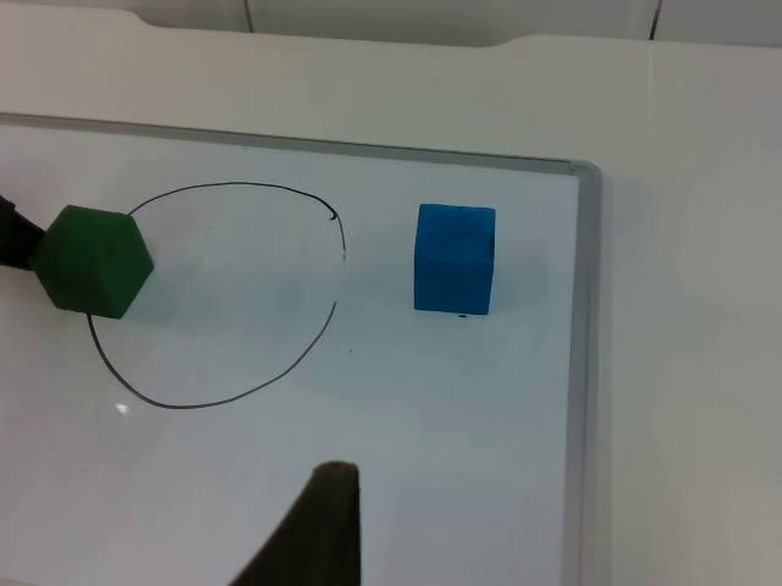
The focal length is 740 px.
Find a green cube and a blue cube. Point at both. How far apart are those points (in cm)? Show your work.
Green cube: pixel (91, 261), depth: about 45.4 cm
Blue cube: pixel (455, 237), depth: about 45.4 cm
Difference in the image plane: about 22.1 cm
Depth difference = 45.4 - 45.4 = 0.0 cm
Distance = sqrt(difference in the image plane^2 + depth difference^2) = sqrt(22.1^2 + 0.0^2) = 22.1 cm
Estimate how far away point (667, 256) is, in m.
0.512
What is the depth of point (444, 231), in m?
0.458
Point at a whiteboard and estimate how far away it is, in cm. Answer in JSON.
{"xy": [457, 414], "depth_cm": 43.1}
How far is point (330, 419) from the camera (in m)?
0.432
